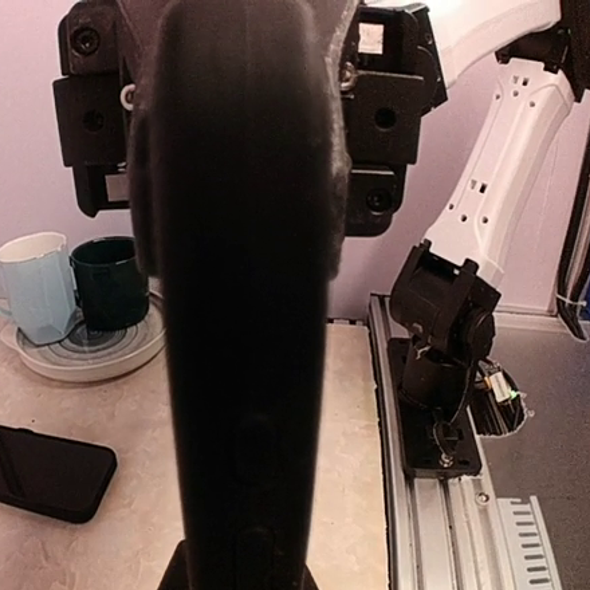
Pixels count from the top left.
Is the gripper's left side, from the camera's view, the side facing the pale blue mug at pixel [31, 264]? yes
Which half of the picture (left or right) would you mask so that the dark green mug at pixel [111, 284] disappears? left
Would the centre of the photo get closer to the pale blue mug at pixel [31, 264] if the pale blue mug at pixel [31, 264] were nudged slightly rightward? yes
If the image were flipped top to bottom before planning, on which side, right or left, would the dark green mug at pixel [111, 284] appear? left
